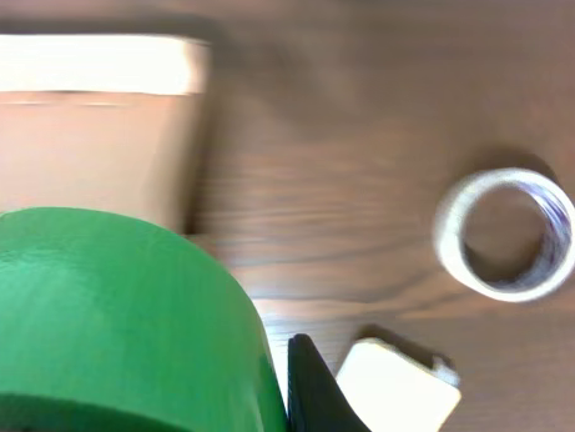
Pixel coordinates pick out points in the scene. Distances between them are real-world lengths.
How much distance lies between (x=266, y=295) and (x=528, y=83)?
0.826 ft

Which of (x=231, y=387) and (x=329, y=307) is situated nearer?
(x=231, y=387)

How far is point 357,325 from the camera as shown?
31.3 centimetres

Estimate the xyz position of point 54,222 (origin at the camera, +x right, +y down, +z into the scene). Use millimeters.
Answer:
(-42, 1, 72)

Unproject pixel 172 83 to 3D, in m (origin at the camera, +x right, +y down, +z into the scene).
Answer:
(-0.083, -0.096, 0.289)

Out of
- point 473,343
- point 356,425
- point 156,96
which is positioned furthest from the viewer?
point 473,343

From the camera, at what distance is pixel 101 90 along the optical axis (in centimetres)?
29.2

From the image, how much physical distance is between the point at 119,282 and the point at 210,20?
11.32 inches

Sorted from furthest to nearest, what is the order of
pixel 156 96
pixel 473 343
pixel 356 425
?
pixel 473 343 > pixel 156 96 > pixel 356 425

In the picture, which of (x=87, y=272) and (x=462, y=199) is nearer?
(x=87, y=272)

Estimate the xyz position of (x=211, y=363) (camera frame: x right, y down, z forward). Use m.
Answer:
(-0.011, 0.022, 0.060)

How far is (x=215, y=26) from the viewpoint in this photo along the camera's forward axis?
0.986 ft

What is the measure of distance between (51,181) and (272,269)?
16.1 cm

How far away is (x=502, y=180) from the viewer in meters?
0.29

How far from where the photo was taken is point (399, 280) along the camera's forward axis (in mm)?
312

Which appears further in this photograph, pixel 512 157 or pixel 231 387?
pixel 512 157

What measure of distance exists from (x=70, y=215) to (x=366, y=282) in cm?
26.2

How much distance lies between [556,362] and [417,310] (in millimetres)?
115

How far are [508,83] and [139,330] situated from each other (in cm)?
33.0

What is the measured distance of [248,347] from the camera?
7.3cm

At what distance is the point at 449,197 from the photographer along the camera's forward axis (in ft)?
1.01

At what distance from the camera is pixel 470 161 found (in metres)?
0.31

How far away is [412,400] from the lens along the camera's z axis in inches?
11.79
